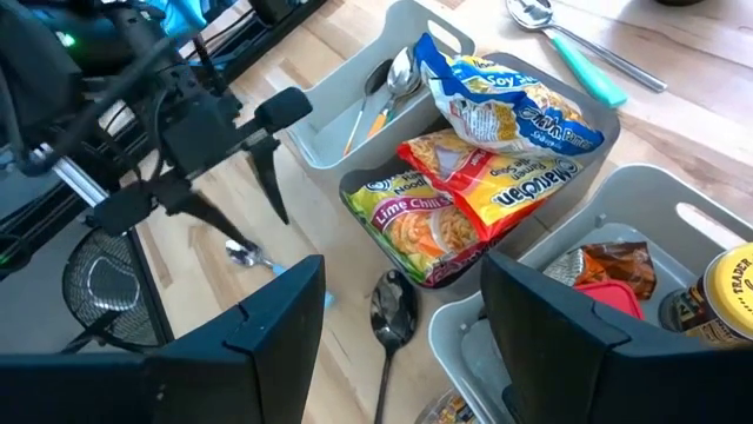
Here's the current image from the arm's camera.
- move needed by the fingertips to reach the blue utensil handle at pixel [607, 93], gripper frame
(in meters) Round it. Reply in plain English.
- 0.21 metres to the right, 0.03 metres up and 0.28 metres forward, gripper frame.
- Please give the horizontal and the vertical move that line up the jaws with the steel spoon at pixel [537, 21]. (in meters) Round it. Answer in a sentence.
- That's 0.17 metres to the right and 0.10 metres up.
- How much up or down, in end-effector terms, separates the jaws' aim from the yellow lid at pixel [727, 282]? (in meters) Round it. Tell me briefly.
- Approximately 0.04 metres down.
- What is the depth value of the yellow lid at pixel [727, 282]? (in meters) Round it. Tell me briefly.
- Estimated at 0.19 metres.
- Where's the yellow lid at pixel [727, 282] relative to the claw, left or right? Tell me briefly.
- Right!
